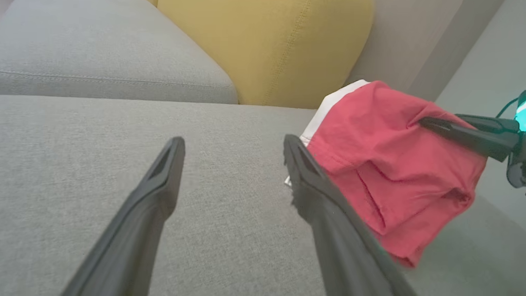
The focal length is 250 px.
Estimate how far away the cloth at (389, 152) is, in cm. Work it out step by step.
Real size: about 17.4 cm
Edge pixels: (326, 96), (457, 214)
Size in pixels = sqrt((457 - 326)^2 + (214 - 96)^2) = 176 px
Distance = focal length * real size / size in pixels = 250 * 17.4 / 176 = 24.7 cm
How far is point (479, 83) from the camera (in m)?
0.72
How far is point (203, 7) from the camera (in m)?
0.93
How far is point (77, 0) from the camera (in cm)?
79.7
